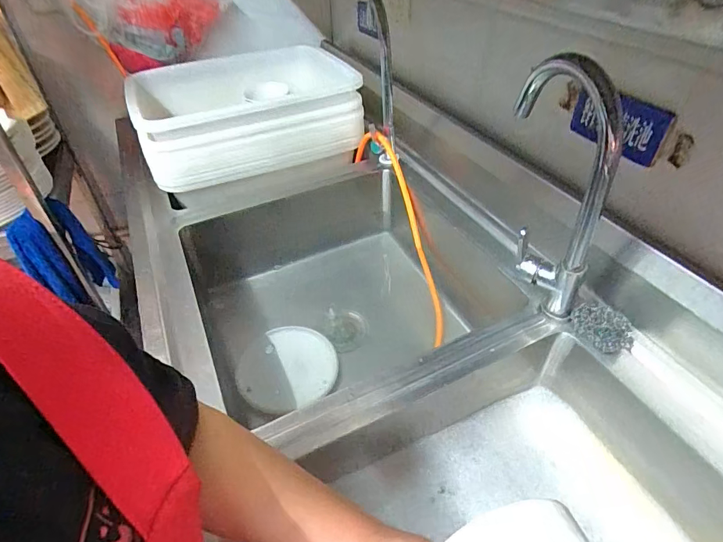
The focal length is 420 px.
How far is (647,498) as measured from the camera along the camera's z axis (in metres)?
0.604

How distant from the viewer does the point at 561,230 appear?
2.372 ft

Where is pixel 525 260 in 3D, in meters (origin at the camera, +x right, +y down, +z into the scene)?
(0.249, -0.016, 0.641)

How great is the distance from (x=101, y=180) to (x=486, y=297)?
1255 mm

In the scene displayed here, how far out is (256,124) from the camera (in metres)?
0.930

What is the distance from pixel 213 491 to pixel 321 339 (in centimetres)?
51.4

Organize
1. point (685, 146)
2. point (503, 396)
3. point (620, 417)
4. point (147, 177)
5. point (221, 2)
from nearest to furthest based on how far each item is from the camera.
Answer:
1. point (685, 146)
2. point (620, 417)
3. point (503, 396)
4. point (147, 177)
5. point (221, 2)

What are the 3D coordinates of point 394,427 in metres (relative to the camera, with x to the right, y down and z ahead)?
(0.047, 0.218, 0.589)

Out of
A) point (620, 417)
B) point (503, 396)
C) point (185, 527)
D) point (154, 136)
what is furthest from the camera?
point (154, 136)

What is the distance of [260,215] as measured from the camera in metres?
1.002

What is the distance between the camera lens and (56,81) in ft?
3.876

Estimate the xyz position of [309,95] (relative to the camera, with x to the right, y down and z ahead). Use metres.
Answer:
(-0.124, -0.418, 1.001)

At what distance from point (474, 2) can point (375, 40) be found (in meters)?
0.353

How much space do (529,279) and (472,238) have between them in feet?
0.709

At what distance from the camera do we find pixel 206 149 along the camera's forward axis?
90.3cm

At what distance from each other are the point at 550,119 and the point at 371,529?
26.20 inches

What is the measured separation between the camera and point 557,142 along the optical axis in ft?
2.344

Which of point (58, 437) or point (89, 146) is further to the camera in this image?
point (89, 146)

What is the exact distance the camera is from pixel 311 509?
377 millimetres

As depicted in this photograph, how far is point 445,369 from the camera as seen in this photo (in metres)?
0.596

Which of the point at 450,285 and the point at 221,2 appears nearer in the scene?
the point at 450,285

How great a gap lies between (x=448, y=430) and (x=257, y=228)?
0.647 metres

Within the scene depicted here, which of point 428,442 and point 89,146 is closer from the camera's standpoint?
point 428,442
